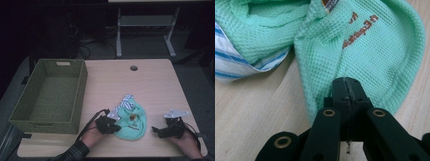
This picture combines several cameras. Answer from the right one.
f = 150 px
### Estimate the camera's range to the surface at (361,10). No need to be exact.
The z-distance from the camera to the surface at (361,10) is 14cm.

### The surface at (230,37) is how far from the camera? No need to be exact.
In this image, the depth of the surface at (230,37) is roughly 9cm.

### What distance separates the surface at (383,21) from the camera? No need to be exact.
In camera coordinates, the surface at (383,21) has a depth of 14cm.

